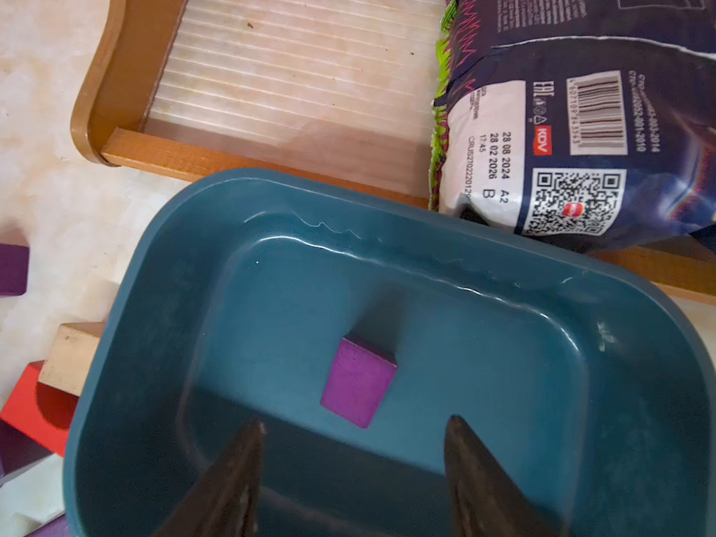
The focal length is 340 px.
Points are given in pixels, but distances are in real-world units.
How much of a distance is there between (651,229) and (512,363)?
9.3 cm

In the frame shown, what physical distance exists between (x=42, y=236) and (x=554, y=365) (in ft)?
1.064

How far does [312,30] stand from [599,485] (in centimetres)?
30.3

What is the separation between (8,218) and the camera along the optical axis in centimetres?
21.5

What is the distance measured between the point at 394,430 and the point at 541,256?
118mm

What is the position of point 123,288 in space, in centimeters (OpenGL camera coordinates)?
(-10.1, -0.8, -14.4)

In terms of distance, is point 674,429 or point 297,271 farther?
point 297,271

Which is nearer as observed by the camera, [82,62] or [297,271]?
[297,271]

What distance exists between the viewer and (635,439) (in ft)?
0.546

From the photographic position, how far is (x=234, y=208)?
0.558ft

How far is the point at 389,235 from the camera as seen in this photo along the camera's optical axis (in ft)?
0.560

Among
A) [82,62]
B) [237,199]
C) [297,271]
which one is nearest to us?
[237,199]

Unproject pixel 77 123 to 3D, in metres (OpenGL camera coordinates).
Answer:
(-0.157, 0.076, -0.181)

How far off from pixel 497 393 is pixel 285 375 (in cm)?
12.1

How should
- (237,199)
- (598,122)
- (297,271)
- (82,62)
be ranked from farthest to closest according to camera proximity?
1. (82,62)
2. (297,271)
3. (237,199)
4. (598,122)

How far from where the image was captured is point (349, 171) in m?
0.216

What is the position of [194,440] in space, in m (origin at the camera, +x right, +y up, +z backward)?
(-0.092, -0.089, -0.194)

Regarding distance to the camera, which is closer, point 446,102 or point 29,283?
point 446,102

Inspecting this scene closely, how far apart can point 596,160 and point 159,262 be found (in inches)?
7.45

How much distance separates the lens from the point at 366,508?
0.192 meters

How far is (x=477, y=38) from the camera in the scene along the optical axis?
173 mm

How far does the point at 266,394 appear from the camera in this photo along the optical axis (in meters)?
0.198

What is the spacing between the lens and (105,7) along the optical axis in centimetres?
23.3
